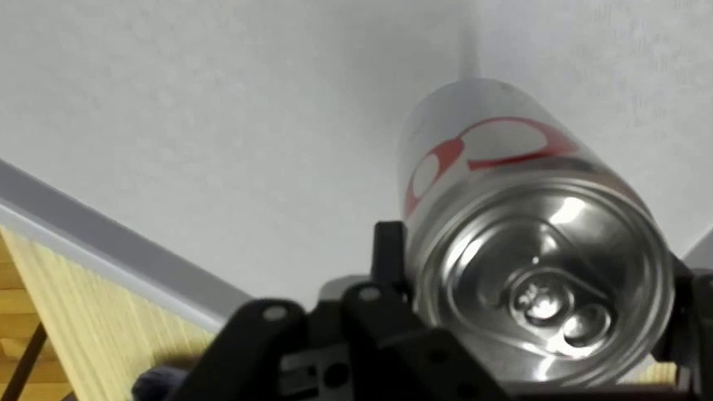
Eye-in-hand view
Of point x=42, y=232 and the silver can located at x=544, y=278, the more distant from the viewpoint is point x=42, y=232.
For point x=590, y=400 versus point x=46, y=217, the deeper object is point x=46, y=217.
In this image, the depth of point x=208, y=161 is roughly 283 mm.
